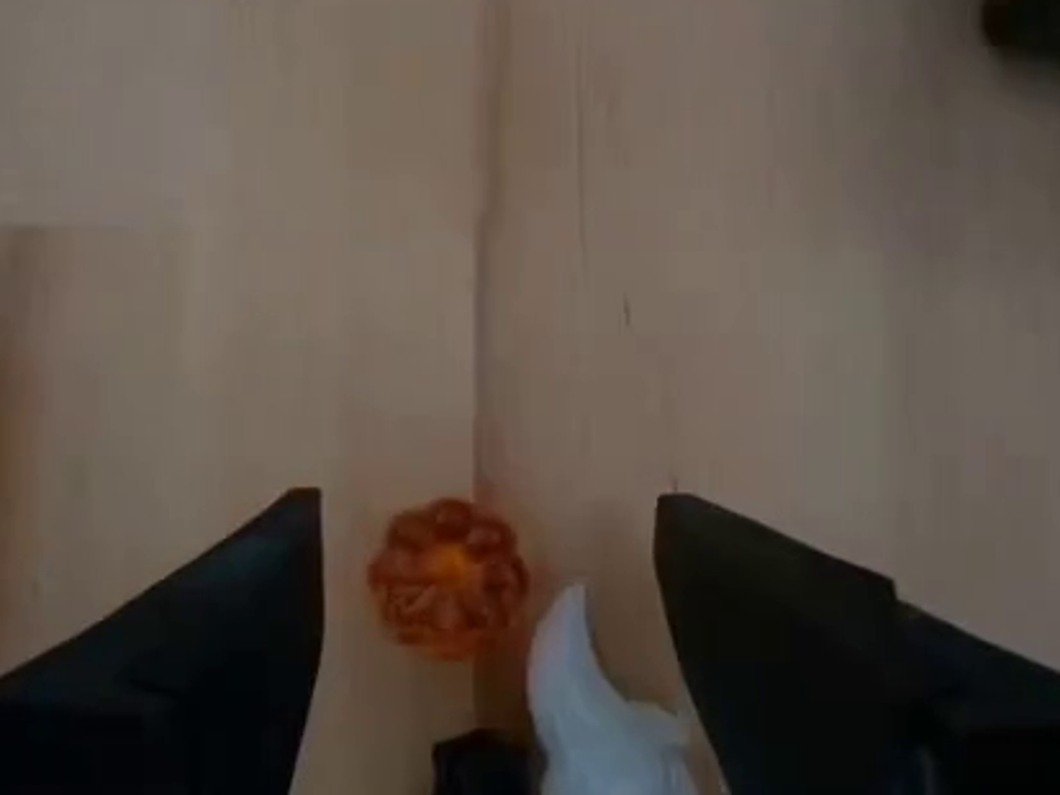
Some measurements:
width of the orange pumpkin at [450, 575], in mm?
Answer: 23 millimetres
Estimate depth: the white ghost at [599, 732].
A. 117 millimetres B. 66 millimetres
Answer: A
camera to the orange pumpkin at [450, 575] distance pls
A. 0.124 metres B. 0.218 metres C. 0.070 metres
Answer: A
